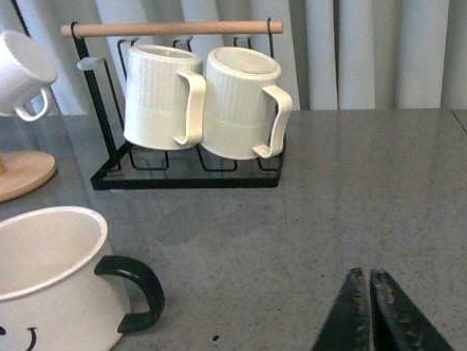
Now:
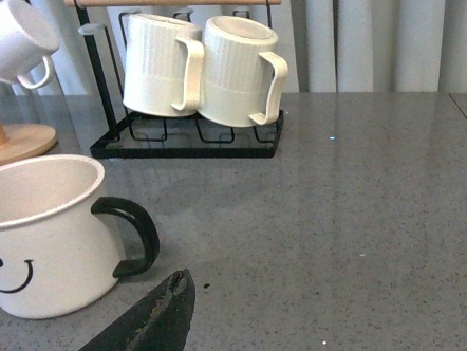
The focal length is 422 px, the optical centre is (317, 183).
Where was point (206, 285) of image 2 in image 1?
[215, 338]
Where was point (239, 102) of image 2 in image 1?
[242, 135]
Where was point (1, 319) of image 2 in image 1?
out of view
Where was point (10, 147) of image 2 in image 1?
[9, 179]
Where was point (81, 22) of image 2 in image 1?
[79, 53]
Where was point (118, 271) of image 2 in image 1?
[124, 326]
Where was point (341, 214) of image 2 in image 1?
[349, 252]
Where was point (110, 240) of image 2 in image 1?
[114, 298]
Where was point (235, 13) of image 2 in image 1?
[235, 40]
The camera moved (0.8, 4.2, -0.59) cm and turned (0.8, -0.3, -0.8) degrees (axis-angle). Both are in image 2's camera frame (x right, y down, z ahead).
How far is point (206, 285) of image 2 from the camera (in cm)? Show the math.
Same point in image 1: (215, 338)
Lens distortion: small
With the camera's turn undone = (215, 338) rotated by (-0.8, 0.3, 0.8) degrees = (215, 343)
Disparity in y = 343 − 285 = 58 px
Pixels from centre = 343 − 183 = 160 px
Depth = (focal length × move down − pixels from centre × move ahead) ÷ disparity = (422 × 4.2 − 160 × (-0.59)) ÷ 58 = (1772.4 − (-94.4)) ÷ 58 = 1866.8 ÷ 58 = 32.2 cm
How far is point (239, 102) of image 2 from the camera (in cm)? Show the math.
Same point in image 1: (242, 135)
Lens distortion: small
With the camera's turn undone = (242, 135) rotated by (-0.8, 0.3, 0.8) degrees = (245, 140)
Disparity in y = 140 − 102 = 38 px
Pixels from centre = 140 − 183 = -43 px
Depth = (focal length × move down − pixels from centre × move ahead) ÷ disparity = (422 × 4.2 − (-43) × (-0.59)) ÷ 38 = (1772.4 − 25.37) ÷ 38 = 1747.03 ÷ 38 = 46.0 cm
